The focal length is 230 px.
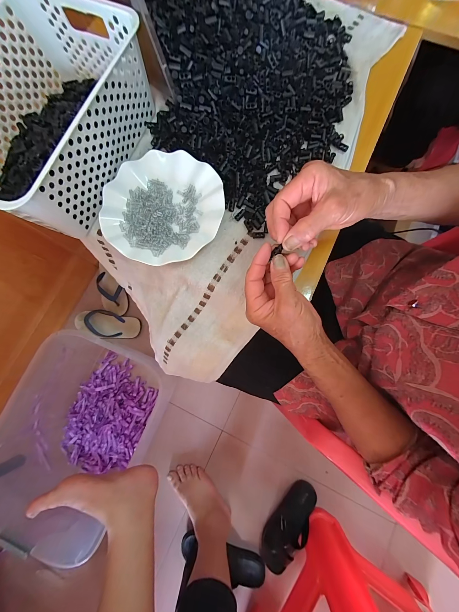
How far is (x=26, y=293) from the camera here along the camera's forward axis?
66.5 centimetres

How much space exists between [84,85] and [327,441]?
702 millimetres

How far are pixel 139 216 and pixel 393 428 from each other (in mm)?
445

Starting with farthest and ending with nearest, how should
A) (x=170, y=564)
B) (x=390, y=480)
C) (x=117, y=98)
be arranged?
(x=170, y=564)
(x=117, y=98)
(x=390, y=480)

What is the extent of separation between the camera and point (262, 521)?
0.703 meters

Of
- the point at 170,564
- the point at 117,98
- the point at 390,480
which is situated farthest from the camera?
the point at 170,564

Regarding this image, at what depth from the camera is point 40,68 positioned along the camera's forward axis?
1.208 feet

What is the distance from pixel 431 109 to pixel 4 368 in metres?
1.333

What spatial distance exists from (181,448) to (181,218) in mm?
736

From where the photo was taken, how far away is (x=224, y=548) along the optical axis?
2.064 feet

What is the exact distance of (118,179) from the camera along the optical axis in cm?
35.8

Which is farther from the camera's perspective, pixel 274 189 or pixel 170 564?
pixel 170 564

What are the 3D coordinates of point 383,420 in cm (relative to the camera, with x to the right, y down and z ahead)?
(18.5, 13.7, 27.3)

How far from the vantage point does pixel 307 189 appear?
0.238 m

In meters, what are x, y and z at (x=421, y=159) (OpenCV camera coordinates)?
(0.659, -0.503, 0.783)

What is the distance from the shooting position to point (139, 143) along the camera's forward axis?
0.386m

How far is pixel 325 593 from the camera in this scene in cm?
54.3

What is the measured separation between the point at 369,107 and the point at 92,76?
591mm

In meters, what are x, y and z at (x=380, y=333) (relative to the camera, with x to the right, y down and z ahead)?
(0.194, 0.035, 0.293)

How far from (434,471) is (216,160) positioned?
477 mm

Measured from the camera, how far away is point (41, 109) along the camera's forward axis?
0.386 m

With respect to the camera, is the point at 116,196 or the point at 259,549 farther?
the point at 259,549

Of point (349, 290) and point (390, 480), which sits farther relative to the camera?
point (349, 290)
